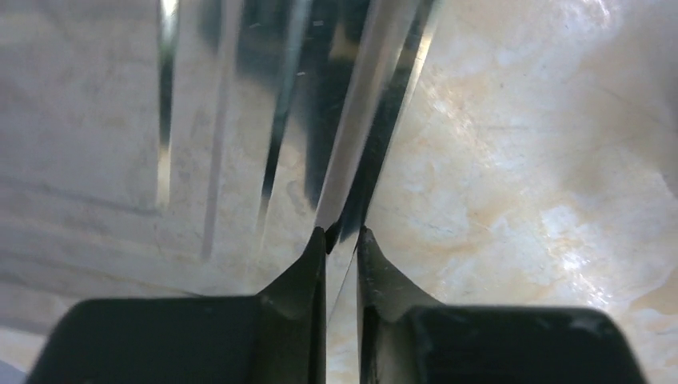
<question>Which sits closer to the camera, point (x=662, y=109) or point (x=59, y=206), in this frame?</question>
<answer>Point (x=662, y=109)</answer>
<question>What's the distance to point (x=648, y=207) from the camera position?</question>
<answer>About 14.6 cm</answer>
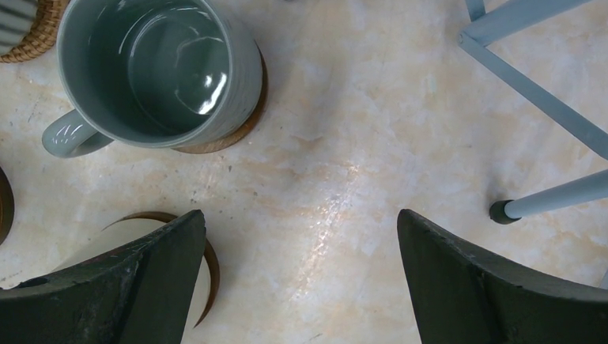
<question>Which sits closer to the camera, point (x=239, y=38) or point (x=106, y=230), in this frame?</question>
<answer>Point (x=239, y=38)</answer>
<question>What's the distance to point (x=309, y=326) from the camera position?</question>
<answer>About 30.2 cm</answer>
